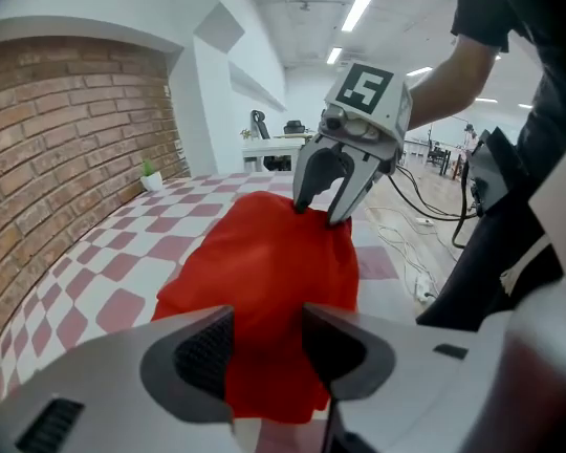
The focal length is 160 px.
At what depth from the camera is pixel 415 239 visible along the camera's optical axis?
1.341 metres

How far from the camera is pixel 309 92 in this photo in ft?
13.986

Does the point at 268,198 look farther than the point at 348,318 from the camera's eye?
Yes

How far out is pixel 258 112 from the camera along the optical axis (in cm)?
191.9

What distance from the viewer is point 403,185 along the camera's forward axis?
259.8 centimetres

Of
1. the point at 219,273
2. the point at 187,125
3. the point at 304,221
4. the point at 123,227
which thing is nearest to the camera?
the point at 219,273

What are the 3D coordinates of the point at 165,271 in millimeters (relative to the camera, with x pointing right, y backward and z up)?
(-180, -202, -69)

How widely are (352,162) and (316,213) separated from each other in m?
0.080

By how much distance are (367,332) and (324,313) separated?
0.036 m

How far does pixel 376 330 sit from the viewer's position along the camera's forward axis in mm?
66

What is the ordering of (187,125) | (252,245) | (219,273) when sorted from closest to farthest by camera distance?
(219,273), (252,245), (187,125)

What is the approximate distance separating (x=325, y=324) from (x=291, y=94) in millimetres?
6117

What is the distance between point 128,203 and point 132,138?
27.9 cm

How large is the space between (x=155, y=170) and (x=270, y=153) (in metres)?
0.860

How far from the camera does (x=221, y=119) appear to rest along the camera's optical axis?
804mm

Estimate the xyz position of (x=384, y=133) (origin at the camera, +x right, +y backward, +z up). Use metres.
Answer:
(0.111, -0.145, 0.100)

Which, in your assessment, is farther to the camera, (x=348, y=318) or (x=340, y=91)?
(x=340, y=91)

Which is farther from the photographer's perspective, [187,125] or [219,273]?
[187,125]

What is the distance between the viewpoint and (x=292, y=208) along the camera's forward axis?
21.8 centimetres

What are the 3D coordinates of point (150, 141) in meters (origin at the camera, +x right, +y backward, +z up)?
(-0.594, -0.532, 0.398)

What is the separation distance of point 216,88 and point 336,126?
96.6cm

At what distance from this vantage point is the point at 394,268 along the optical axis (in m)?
0.199

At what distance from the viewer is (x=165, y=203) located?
0.407 metres
